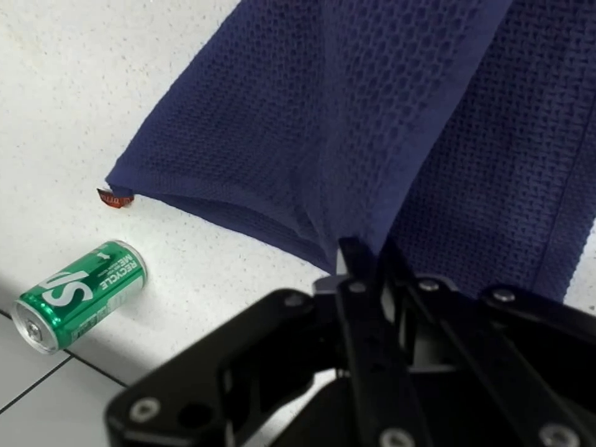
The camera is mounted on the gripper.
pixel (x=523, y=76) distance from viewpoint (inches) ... 8.5
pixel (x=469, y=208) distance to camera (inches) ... 9.9
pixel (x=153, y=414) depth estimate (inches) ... 3.2
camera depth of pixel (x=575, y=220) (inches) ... 9.2
